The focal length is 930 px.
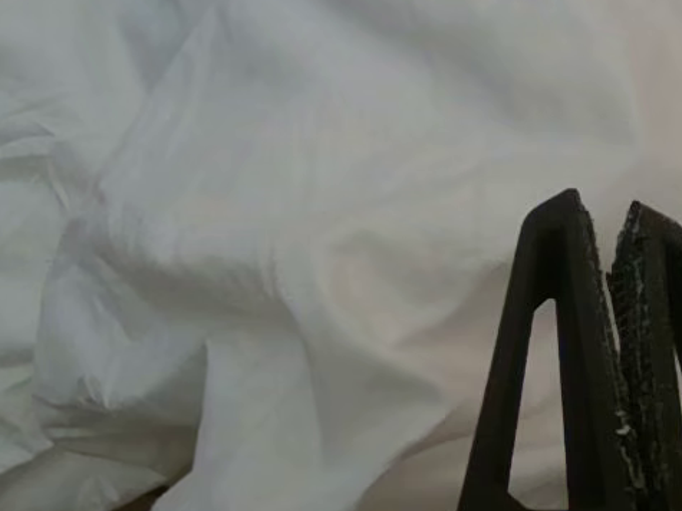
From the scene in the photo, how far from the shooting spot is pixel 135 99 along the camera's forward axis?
1.214ft

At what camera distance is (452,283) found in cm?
18.4

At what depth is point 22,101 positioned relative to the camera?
381 millimetres

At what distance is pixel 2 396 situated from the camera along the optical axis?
384mm

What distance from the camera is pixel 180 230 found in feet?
0.73

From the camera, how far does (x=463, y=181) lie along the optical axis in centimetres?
19.8

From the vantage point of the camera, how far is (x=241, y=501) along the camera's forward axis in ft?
0.60

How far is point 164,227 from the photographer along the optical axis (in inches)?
8.92

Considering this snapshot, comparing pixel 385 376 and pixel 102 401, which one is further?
pixel 102 401

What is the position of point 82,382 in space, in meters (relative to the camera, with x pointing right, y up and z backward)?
(-0.074, -0.038, -0.295)

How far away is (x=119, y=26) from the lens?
0.37 m

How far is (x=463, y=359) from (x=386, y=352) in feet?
0.05

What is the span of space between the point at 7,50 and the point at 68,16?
26mm

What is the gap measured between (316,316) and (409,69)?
0.248 ft

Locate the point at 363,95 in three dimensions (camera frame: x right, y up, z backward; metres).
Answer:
(0.006, 0.038, -0.226)

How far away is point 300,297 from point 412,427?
0.03 meters

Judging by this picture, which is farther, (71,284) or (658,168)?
(71,284)

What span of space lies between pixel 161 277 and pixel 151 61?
0.525 ft

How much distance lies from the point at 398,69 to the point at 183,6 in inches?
5.70

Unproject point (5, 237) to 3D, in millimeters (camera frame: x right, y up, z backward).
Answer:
(-123, 7, -384)
